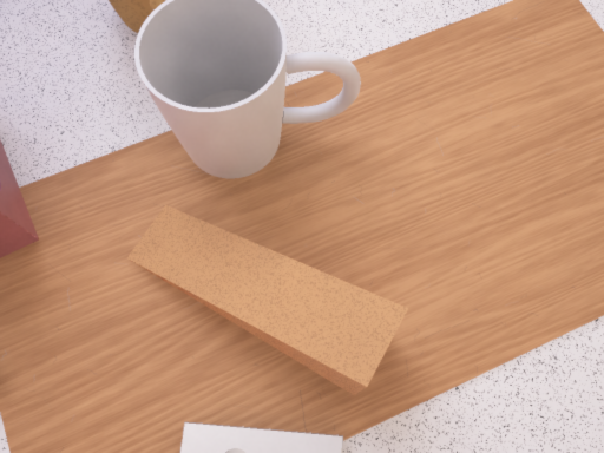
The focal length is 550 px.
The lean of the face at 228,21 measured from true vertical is 4°.
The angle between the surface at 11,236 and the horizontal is 90°.
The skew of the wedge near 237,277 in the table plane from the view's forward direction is 59°.
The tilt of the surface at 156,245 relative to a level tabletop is 23°.
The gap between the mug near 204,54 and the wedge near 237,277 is 3.1 centimetres.
